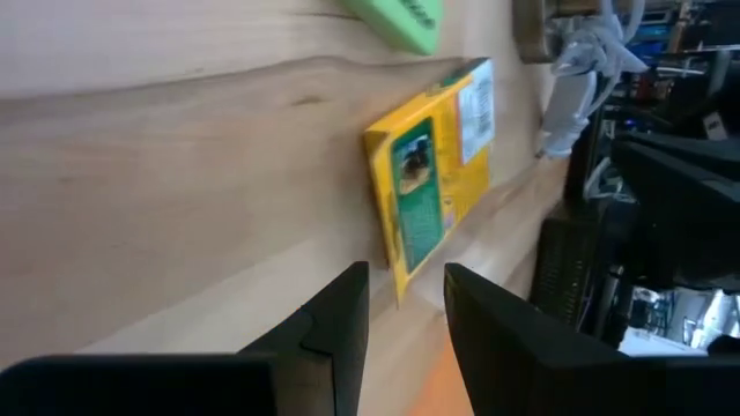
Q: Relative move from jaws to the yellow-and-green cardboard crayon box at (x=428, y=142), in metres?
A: 0.013 to the right, 0.029 up, 0.059 forward
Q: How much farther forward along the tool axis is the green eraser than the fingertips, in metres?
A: 0.045
